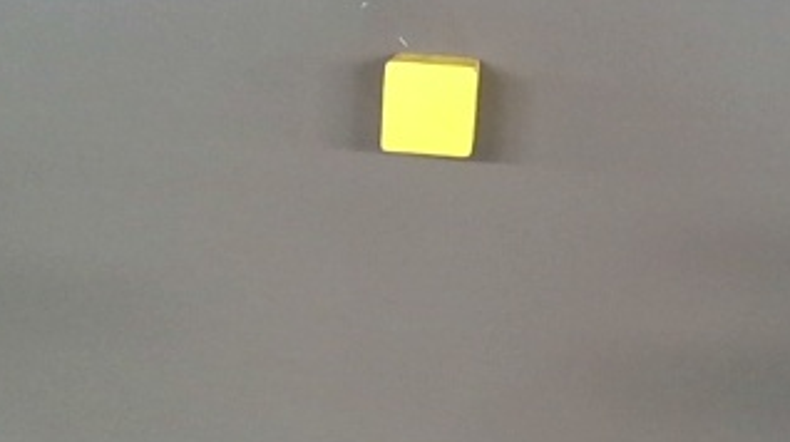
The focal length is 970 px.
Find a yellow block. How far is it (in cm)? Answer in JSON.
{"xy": [428, 108], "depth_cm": 51.7}
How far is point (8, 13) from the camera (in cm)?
55.9
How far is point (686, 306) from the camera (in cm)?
59.4
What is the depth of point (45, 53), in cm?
56.5
